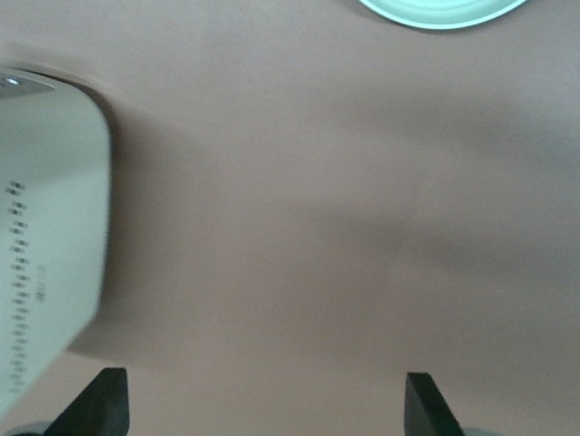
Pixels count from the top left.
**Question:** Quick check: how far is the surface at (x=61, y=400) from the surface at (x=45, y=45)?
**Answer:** Approximately 38.7 centimeters.

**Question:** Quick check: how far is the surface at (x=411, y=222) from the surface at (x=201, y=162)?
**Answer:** Approximately 19.7 centimeters.

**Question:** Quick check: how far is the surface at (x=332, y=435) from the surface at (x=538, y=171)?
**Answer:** Approximately 34.7 centimeters.

